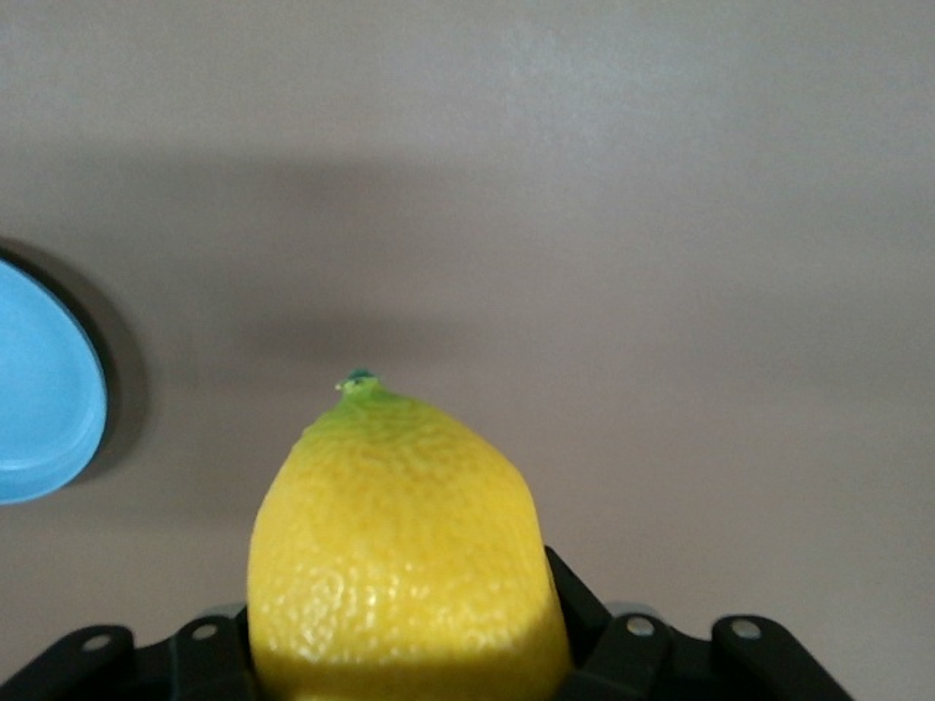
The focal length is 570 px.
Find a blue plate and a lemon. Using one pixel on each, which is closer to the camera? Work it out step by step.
Blue plate: pixel (53, 387), depth ≈ 39.8 cm
Lemon: pixel (401, 584), depth ≈ 9.4 cm
Depths: 9.4 < 39.8
Answer: lemon
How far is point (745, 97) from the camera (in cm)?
35.4
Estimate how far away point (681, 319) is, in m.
0.406
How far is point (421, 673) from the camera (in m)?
0.091
